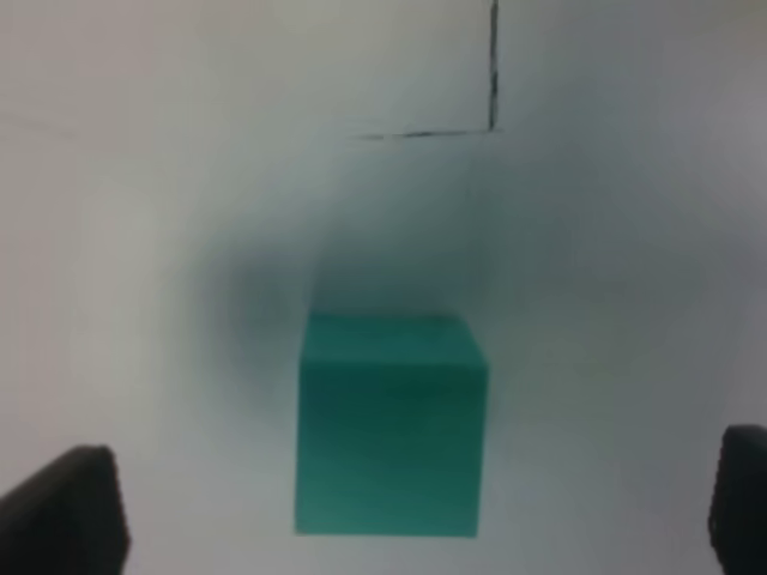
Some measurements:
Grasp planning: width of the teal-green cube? approximately 3.7 centimetres
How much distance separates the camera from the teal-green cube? approximately 14.6 centimetres
